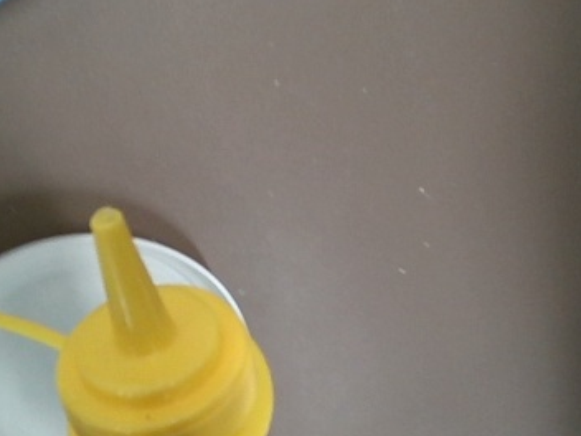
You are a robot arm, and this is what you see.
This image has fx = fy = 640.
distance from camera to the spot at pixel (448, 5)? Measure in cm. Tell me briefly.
Approximately 38.9 centimeters.
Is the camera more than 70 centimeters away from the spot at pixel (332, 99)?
Nope
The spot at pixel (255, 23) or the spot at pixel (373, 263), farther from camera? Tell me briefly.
The spot at pixel (373, 263) is more distant.
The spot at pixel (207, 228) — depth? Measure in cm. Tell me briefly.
38.6 centimeters from the camera.
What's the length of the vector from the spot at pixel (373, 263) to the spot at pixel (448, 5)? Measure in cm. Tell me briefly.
About 16.9 centimeters, straight-line.
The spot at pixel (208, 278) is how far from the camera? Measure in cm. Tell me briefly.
37.3 centimeters or so.
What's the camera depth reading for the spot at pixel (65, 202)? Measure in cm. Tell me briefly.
I'd estimate 34.3 centimeters.
